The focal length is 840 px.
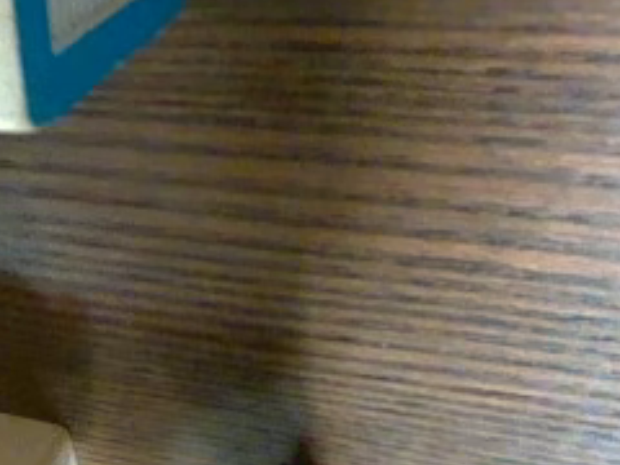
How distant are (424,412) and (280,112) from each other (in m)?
0.034

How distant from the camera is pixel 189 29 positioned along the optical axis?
74 mm

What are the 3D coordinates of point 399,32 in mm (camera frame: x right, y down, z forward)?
(7, -16, 71)

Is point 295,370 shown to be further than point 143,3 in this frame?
Yes

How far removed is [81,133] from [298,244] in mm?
24

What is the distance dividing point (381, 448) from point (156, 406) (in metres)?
0.025

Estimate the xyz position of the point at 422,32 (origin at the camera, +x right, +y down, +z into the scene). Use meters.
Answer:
(0.008, -0.016, 0.071)

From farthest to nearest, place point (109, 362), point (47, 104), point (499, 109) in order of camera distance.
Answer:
1. point (109, 362)
2. point (499, 109)
3. point (47, 104)

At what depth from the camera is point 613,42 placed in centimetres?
6.9

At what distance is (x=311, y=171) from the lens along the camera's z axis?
7.8cm

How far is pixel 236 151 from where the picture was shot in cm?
7.9

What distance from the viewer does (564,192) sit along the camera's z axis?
7.5cm

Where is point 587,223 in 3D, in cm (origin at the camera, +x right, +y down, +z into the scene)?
(2.2, -0.1, 7.6)

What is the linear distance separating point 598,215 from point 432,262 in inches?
0.55

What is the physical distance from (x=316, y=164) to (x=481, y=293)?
19 millimetres

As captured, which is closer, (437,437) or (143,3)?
(143,3)

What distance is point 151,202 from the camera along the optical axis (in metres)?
0.083

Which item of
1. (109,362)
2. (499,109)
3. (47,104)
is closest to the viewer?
(47,104)

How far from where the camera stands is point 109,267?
87 millimetres

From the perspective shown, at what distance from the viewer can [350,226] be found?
8.0 cm

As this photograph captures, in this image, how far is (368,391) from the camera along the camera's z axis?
8.9 cm

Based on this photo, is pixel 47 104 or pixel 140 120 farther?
pixel 140 120
